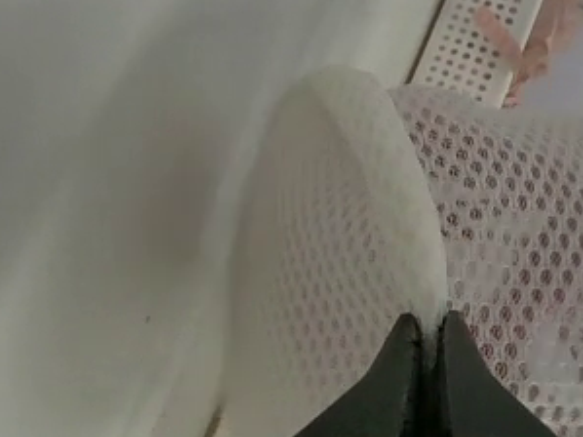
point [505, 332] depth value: 16 cm
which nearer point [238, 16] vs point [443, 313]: point [443, 313]
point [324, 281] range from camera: 17 cm
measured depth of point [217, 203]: 27 cm
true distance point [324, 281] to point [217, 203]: 11 cm
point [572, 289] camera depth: 17 cm
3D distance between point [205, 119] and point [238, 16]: 3 cm
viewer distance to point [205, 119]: 23 cm
